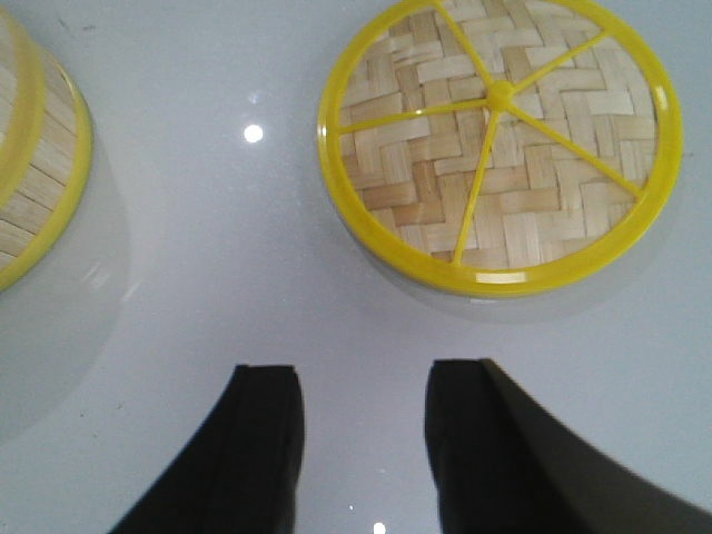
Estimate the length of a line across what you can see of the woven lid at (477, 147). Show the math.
Actual size ~ 21.6 cm
Edge pixels: (320, 147), (680, 147)
Apparent size = 680 - 320 = 360 px
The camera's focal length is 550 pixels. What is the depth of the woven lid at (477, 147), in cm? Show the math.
Distance from the camera = focal length * actual size / apparent size = 550 * 21.6 / 360 = 33.0 cm
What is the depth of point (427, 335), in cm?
32.9
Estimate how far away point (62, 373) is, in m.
0.341
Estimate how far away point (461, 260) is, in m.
0.317
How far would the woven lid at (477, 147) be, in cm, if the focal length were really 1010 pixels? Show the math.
Distance from the camera = focal length * actual size / apparent size = 1010 * 21.6 / 360 = 60.6 cm
